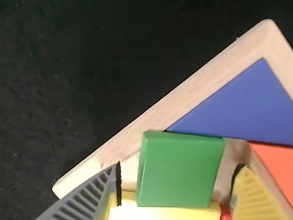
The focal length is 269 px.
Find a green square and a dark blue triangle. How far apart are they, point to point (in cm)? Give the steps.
Green square: at (180, 170), depth ≈ 12.0 cm
Dark blue triangle: at (248, 111), depth ≈ 11.7 cm
Difference in the image plane ≈ 3.9 cm
Depth difference = 12.0 - 11.7 = 0.3 cm
Straight-line distance = √(difference in the image plane² + depth difference²) = √(3.9² + 0.3²) = 3.9 cm
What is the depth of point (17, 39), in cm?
11.3
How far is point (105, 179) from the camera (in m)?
0.113
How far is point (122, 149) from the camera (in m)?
0.126
